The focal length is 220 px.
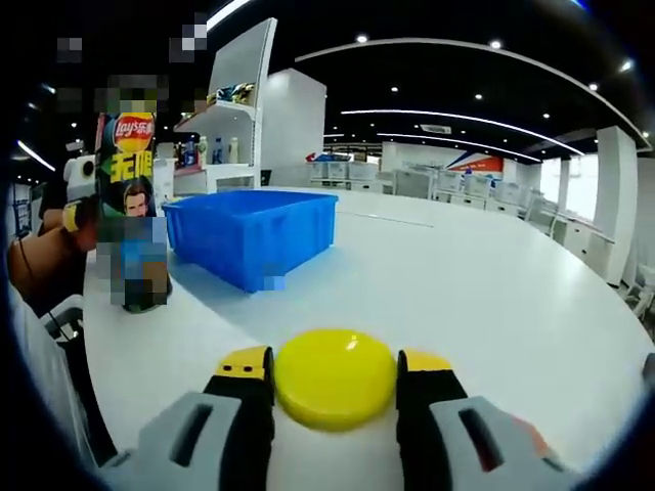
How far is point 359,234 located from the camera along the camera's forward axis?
37.8cm

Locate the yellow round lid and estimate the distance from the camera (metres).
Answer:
[335,376], 0.086 metres

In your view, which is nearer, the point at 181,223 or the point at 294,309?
the point at 294,309

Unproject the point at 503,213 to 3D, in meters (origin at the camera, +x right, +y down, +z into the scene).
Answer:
(1.766, -0.352, 1.799)

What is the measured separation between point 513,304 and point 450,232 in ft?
0.911

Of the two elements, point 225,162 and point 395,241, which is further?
point 225,162

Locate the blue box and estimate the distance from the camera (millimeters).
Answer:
(253, 235), 167 millimeters

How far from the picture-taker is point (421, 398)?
0.059 m

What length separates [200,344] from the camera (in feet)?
0.389

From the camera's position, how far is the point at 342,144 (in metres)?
5.251

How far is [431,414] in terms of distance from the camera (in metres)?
0.047

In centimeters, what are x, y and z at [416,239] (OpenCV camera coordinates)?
(13.7, -1.1, 36.4)

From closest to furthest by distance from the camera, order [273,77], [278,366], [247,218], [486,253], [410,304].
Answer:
1. [278,366]
2. [247,218]
3. [410,304]
4. [486,253]
5. [273,77]

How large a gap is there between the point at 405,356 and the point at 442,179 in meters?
2.409

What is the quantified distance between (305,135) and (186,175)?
2430mm

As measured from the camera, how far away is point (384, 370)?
0.090 metres

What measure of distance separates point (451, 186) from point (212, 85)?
2542mm

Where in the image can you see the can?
[131, 206]

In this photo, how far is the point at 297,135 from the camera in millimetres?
2825

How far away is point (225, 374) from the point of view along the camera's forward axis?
0.228 ft

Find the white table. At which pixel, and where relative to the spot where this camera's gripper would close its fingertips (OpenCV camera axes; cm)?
[491,297], offset (15.3, 0.0, 5.6)
